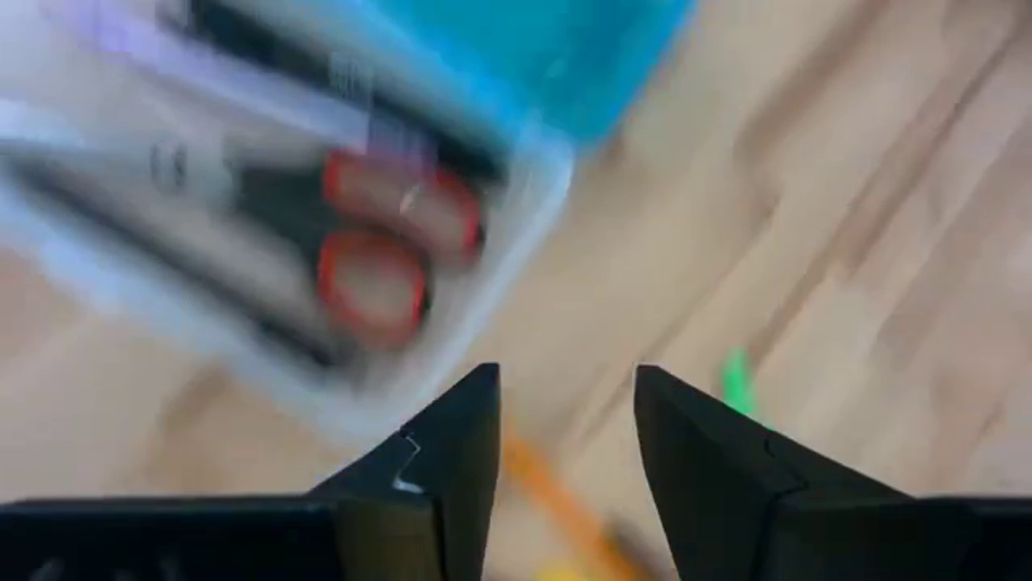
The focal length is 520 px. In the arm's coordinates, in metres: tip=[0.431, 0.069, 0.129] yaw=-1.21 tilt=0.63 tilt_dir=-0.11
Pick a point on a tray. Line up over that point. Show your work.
Tray: at (432, 359)
Spot straight below the gripper: (455, 395)
Error right in the image ≈ -0.011 m
Error up in the image ≈ 0.015 m
Image right, in the arm's axes = (cos(yaw), sin(yaw)) = (cos(-1.21), sin(-1.21)) = (0.353, -0.936)
Image up, in the arm's axes = (-sin(yaw), cos(yaw)) = (0.936, 0.353)
Move = error right × image right + error up × image up = -0.011 × (0.353, -0.936) + 0.015 × (0.936, 0.353) = (0.010, 0.016) m
Target = tip + move = (0.431, 0.069) + (0.010, 0.016) = (0.441, 0.085) m
Distance to move = √(0.010² + 0.016²) = 0.019 m
Lined up before the move (within 0.02 m)? 0.019 < 0.02, so yes
